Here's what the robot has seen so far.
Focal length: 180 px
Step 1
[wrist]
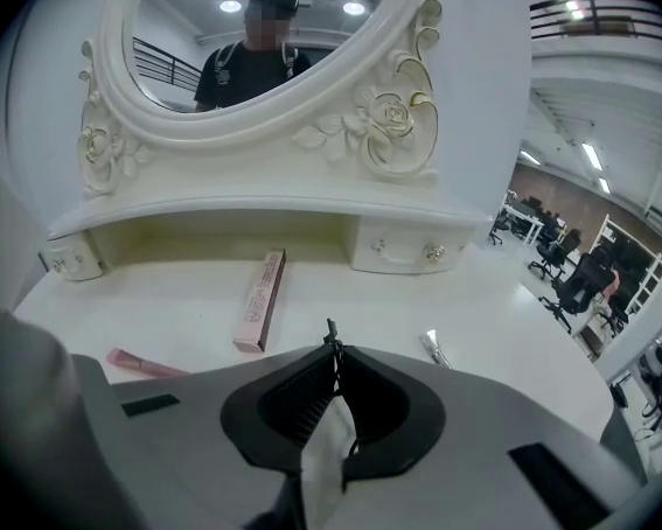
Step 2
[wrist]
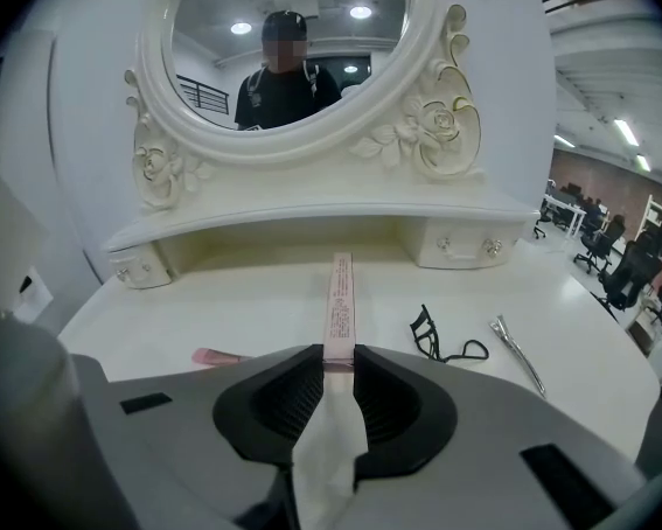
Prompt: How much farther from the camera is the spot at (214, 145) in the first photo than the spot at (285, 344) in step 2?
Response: 43 millimeters.

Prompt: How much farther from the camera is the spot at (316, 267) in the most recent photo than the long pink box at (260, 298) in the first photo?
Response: 95 millimeters.

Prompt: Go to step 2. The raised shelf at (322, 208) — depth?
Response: 175 millimeters.

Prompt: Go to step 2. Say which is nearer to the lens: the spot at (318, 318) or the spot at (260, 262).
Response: The spot at (318, 318).

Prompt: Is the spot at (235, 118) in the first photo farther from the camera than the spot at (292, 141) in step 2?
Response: No.

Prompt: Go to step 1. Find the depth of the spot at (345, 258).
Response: 237 millimeters.

